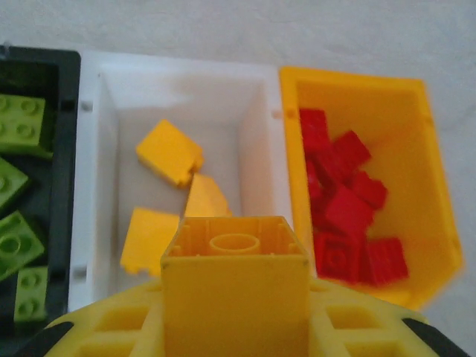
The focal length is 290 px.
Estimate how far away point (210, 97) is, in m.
0.20
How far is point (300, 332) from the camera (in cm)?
6.2
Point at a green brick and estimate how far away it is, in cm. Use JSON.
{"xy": [20, 243], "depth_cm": 18.6}
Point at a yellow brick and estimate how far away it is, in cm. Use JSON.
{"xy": [169, 152], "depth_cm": 20.9}
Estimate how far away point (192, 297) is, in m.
0.06
